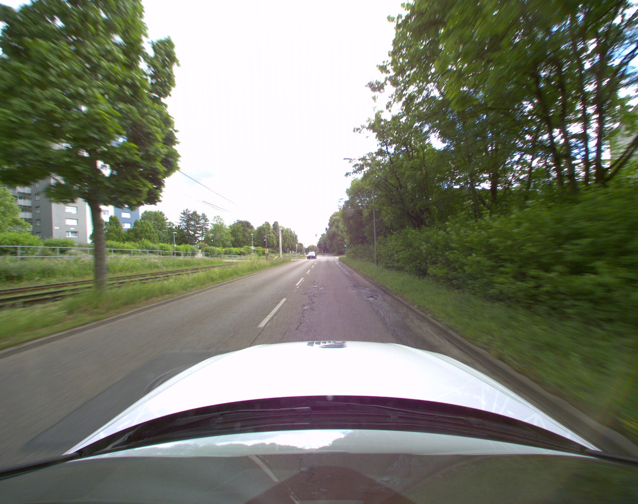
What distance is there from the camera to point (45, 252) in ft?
58.8

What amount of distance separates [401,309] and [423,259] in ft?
18.3

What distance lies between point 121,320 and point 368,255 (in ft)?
62.7

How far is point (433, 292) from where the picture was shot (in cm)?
659

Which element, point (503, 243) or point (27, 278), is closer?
point (503, 243)

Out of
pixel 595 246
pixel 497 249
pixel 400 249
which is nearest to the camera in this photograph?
pixel 595 246

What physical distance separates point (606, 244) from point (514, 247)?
1.29 meters

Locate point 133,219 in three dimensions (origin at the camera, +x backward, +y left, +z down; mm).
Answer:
(-63620, 50737, -8146)

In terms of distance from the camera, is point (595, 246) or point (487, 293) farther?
point (487, 293)

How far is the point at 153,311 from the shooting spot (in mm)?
6472

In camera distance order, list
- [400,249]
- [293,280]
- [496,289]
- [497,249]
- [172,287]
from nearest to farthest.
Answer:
[496,289], [497,249], [172,287], [400,249], [293,280]

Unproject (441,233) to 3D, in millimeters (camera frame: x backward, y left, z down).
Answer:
(-9474, -4699, -687)

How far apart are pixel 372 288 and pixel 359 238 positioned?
92.0 ft

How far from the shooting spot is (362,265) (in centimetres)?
1793

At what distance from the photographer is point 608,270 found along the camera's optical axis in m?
3.65

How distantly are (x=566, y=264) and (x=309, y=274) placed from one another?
1283cm

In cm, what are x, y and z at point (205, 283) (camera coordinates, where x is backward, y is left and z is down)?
(-1088, 535, 149)

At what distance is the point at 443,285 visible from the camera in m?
7.91

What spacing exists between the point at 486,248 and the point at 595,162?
383cm

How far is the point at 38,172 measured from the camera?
5.16 metres

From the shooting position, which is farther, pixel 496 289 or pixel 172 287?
pixel 172 287

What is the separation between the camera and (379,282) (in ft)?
33.0

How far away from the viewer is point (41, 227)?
51.7 metres
